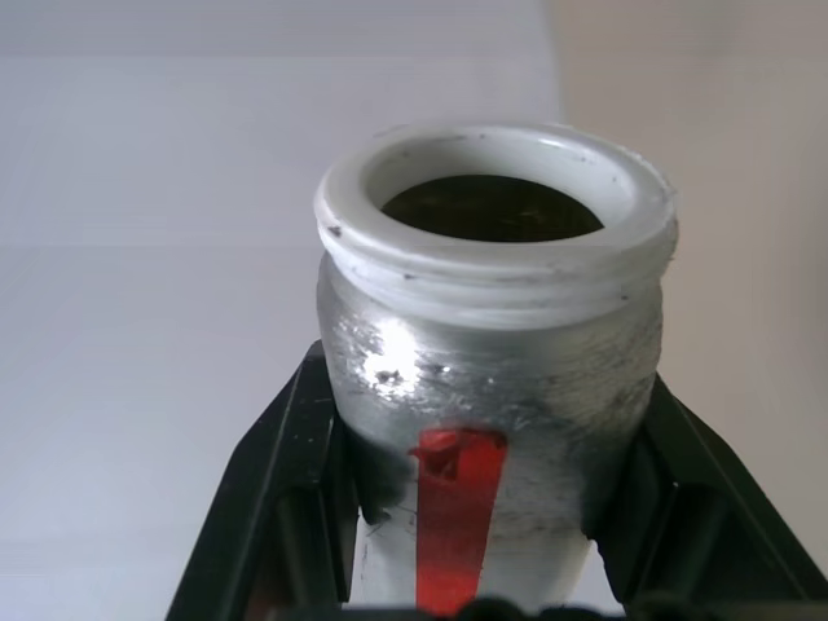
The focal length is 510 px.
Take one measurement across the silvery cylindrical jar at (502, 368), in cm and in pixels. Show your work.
Real size ≈ 4.1 cm
Edges: (329, 368), (655, 368)
Size in the image = 655 − 329 = 326 px
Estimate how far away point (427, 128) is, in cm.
6.5
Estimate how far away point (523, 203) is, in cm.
7.0
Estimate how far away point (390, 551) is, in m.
0.08
